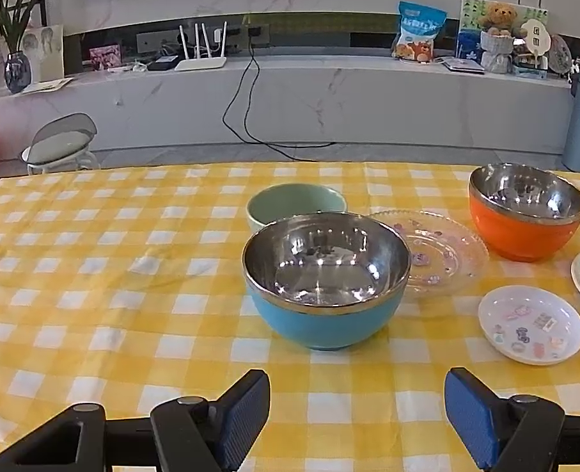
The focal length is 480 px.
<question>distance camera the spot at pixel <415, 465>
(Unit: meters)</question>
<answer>It's 0.27 meters away.</answer>
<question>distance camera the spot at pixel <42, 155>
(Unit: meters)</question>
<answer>It's 1.40 meters away.</answer>
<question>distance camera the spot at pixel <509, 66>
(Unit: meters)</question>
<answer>It's 1.70 meters away.</answer>
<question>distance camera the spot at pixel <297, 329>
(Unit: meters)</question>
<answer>It's 0.33 meters away.</answer>
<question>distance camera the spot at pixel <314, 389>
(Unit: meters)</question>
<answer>It's 0.33 meters away.</answer>
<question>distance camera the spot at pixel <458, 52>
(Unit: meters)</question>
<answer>It's 1.80 meters away.</answer>
